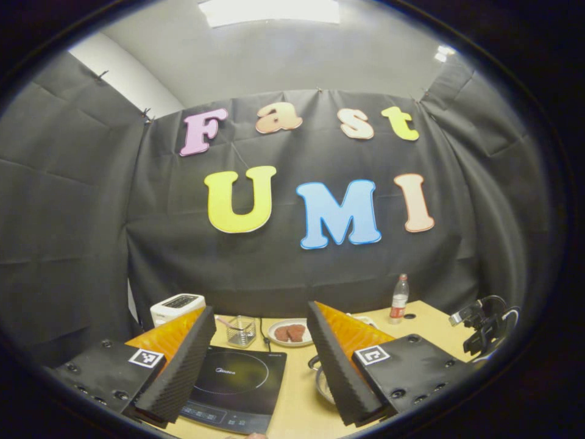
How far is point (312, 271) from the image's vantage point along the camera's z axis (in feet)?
2.797

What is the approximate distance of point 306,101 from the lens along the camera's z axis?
101.2 cm

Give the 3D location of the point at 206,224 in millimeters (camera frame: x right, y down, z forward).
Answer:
(-409, 24, 872)

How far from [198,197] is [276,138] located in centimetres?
54.1

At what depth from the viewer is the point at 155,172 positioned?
91.3 cm

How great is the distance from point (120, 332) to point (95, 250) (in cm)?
50.9

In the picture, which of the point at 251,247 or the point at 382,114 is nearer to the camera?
the point at 251,247

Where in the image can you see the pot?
[321, 385]

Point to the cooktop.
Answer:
[237,384]

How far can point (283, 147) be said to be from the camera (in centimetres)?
95.0

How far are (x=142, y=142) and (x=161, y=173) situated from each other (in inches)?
15.62

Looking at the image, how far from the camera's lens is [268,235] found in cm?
87.4

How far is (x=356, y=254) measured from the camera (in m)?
0.858

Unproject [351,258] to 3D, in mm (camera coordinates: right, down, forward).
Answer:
(276, 200, 856)

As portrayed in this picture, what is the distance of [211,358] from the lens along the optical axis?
0.388 m

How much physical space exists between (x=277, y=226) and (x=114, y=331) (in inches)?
41.48

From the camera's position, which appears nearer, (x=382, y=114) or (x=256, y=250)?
(x=256, y=250)

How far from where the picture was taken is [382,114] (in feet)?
3.242
